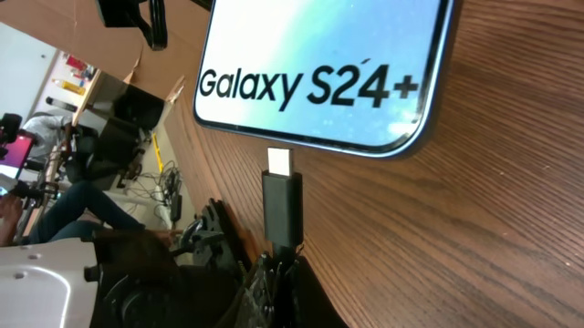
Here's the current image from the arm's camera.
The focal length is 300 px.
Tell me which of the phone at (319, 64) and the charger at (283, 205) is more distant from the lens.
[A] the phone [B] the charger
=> [B]
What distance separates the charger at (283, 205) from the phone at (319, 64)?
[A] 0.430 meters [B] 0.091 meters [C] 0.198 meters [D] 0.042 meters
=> [D]
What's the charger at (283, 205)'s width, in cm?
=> 1.2 centimeters
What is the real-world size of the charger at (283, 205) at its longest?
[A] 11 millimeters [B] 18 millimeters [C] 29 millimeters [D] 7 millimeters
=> [C]
